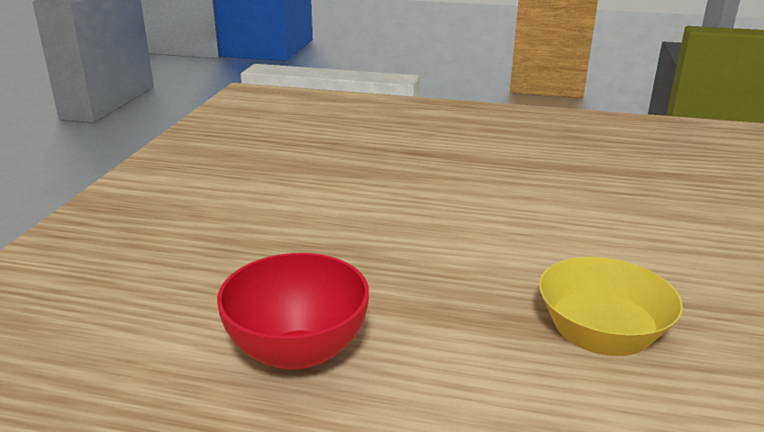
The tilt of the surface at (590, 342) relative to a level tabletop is 64 degrees.
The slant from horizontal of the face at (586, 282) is 64 degrees.
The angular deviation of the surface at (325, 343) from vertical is 9 degrees.
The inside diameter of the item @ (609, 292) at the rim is 3.6 inches.
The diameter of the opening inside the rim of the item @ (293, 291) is 3.5 inches.
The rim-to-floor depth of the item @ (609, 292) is 0.9 inches.
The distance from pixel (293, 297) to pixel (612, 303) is 9.0 inches.
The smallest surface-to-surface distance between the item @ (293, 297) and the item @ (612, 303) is 4.7 inches.
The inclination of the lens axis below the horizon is 28 degrees.
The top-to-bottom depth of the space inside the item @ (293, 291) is 1.8 inches.
